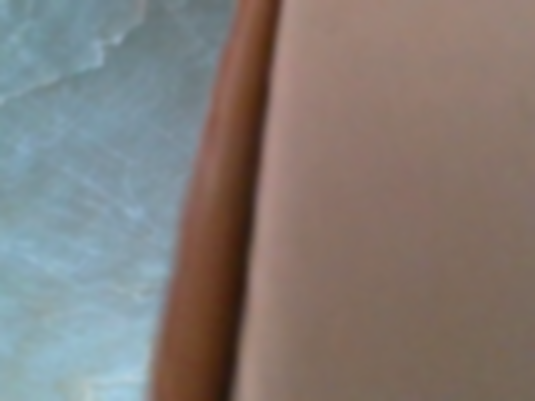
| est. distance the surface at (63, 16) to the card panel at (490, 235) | 83 mm |
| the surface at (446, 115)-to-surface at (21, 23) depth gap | 48 mm |
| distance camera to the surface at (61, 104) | 122 mm |
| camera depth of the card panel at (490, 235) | 52 mm |
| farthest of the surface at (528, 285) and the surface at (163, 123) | the surface at (163, 123) |
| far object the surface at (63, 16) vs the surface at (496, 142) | the surface at (63, 16) |
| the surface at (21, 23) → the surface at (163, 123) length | 33 mm |
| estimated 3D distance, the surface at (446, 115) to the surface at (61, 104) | 92 mm |
